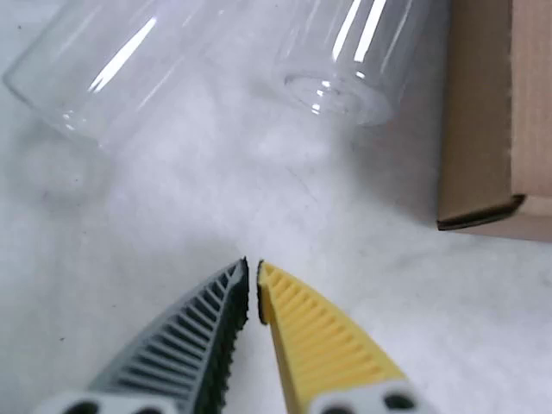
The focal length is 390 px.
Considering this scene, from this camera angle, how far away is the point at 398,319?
0.513 feet

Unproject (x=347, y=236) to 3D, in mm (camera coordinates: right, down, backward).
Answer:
(30, 12, -165)

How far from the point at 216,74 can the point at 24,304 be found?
133 millimetres

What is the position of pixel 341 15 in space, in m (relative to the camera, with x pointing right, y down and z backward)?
(0.029, -0.086, -0.175)

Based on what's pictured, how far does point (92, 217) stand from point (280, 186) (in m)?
0.085

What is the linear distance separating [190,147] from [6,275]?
0.322 feet

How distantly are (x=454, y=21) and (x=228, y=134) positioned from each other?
0.362ft

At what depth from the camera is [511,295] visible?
0.156 metres

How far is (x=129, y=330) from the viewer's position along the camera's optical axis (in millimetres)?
164

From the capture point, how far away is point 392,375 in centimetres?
8.6

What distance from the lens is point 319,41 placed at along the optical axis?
0.174m

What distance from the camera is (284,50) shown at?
0.178m

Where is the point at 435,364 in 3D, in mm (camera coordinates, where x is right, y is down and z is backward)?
(62, 61, -152)

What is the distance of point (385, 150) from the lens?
17.0cm

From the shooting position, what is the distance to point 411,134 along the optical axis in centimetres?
17.0

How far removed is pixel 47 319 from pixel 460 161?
179 millimetres

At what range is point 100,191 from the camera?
0.176 m
